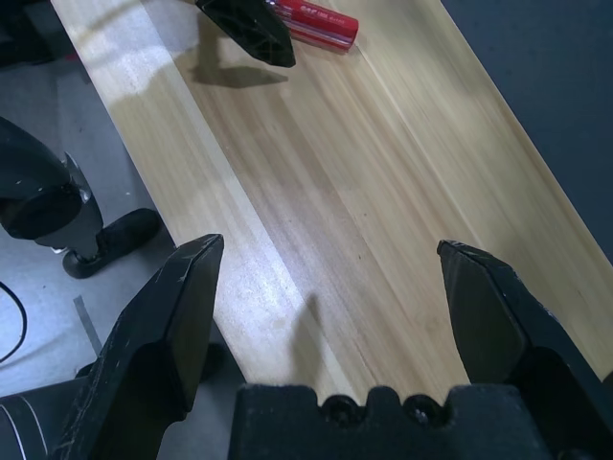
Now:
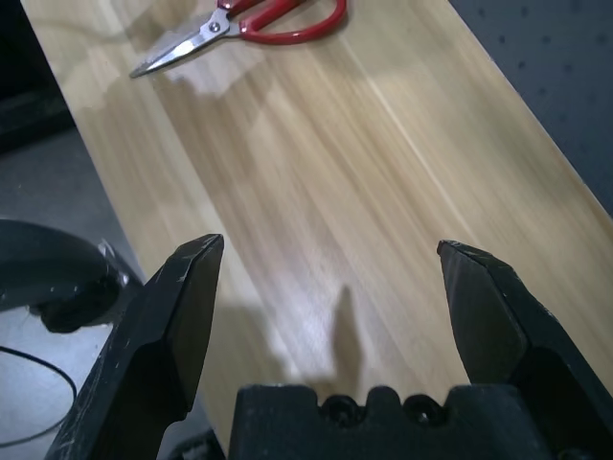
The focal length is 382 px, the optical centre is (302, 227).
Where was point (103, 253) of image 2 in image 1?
[64, 164]
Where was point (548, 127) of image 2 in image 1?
[467, 35]
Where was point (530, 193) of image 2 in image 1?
[450, 84]
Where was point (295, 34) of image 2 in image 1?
out of view
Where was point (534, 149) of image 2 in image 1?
[456, 52]
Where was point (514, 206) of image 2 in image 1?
[438, 93]
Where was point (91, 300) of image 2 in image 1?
[54, 206]
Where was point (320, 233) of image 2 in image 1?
[277, 101]
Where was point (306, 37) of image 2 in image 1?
out of view
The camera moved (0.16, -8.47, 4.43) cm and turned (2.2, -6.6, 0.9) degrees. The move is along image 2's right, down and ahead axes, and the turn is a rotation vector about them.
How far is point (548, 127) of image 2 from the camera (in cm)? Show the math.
Same point in image 1: (467, 35)
Lens distortion: small
Corrected for the turn = (467, 35) rotated by (-2.2, 6.6, -0.9) degrees = (515, 40)
Parallax in y = 40 − 127 = -87 px
Pixels from centre = 40 − 227 = -187 px
Depth = (focal length × move down − pixels from centre × move ahead) / parallax = (382 × (-8.47) − (-187) × 4.43) / (-87) = (-3235.54 − (-828.41)) / (-87) = -2407.13 / (-87) = 27.7 cm
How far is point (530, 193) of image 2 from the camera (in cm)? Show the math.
Same point in image 1: (450, 84)
Lens distortion: small
Corrected for the turn = (450, 84) rotated by (-2.2, 6.6, -0.9) degrees = (498, 91)
Parallax in y = 91 − 193 = -102 px
Pixels from centre = 91 − 227 = -136 px
Depth = (focal length × move down − pixels from centre × move ahead) / parallax = (382 × (-8.47) − (-136) × 4.43) / (-102) = (-3235.54 − (-602.48)) / (-102) = -2633.06 / (-102) = 25.8 cm
